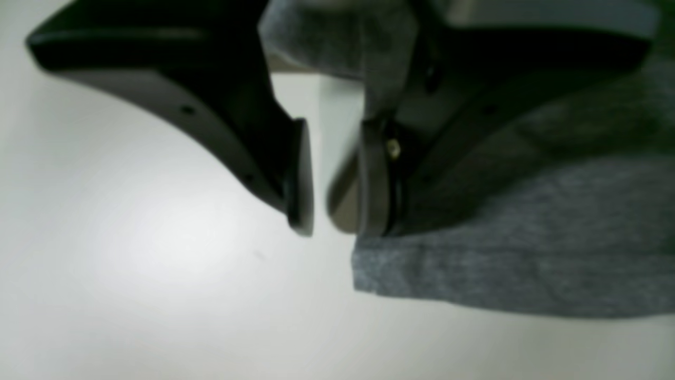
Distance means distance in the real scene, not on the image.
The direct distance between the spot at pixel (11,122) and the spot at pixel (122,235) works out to 12.1 centimetres.
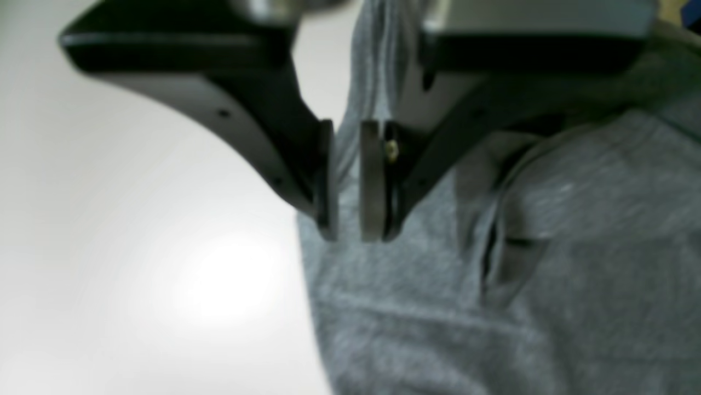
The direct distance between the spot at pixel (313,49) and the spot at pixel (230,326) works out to 23.7 centimetres.
